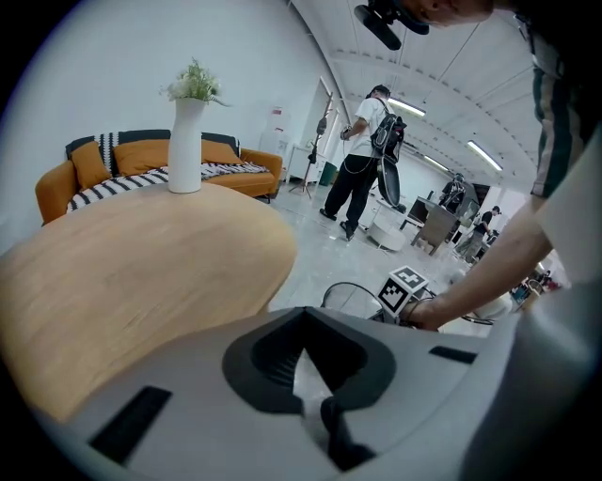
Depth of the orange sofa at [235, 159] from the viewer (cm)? 112.2 cm
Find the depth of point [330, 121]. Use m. 3.339 m
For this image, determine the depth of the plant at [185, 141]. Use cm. 23.7 cm
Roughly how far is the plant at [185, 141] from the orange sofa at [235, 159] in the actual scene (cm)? 107.2 cm
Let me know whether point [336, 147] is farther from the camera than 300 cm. Yep
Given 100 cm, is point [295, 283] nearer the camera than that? Yep
